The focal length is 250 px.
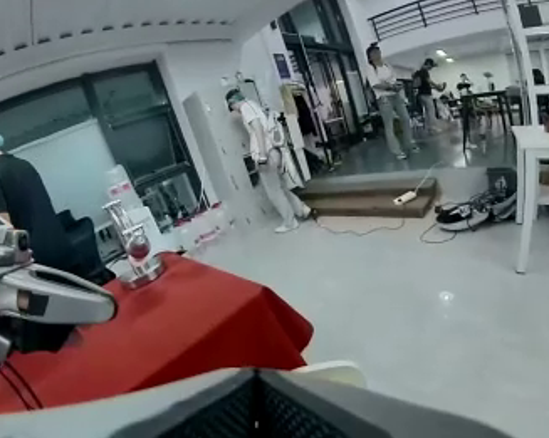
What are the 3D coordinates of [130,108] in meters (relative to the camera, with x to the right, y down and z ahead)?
(-1.774, -1.428, 2.821)

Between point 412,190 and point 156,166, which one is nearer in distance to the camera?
point 412,190

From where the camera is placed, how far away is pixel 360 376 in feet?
1.438

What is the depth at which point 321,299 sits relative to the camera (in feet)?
5.267

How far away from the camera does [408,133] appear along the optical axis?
3.495m

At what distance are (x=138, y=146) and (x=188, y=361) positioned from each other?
10.502ft

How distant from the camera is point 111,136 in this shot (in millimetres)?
2668

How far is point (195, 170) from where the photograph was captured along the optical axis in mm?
3312

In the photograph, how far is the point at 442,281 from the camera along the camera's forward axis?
4.589 feet

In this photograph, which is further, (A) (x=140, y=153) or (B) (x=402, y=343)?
(A) (x=140, y=153)

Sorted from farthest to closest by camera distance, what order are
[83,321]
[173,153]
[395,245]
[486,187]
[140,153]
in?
1. [173,153]
2. [140,153]
3. [486,187]
4. [395,245]
5. [83,321]

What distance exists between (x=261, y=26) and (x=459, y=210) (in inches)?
129.29

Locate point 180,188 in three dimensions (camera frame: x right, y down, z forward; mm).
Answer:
(-1294, -435, 3397)

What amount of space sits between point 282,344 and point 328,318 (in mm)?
1058

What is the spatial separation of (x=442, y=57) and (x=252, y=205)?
7173 millimetres

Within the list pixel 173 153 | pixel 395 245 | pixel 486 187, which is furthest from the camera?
pixel 173 153

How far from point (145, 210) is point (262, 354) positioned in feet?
7.581

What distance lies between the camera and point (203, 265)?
0.661 metres

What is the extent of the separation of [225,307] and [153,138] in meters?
3.216

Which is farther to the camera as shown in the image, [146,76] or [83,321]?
[146,76]

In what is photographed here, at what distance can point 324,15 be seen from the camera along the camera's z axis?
5.257 m

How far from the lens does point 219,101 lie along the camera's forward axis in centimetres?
282.2

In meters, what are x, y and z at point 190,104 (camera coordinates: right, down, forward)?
(-0.972, -1.371, 2.835)
